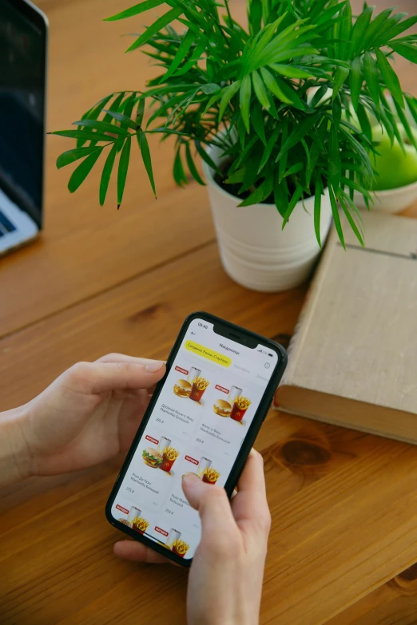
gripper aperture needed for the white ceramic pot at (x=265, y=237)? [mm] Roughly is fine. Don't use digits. One hundred four millimetres
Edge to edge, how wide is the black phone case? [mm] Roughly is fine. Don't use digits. Sixty-eight millimetres
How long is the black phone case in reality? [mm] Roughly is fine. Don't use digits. One hundred forty-five millimetres
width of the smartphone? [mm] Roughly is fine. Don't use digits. Sixty-eight millimetres
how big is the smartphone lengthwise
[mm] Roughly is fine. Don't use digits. One hundred forty-six millimetres
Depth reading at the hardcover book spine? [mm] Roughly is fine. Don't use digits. Six hundred sixty-three millimetres
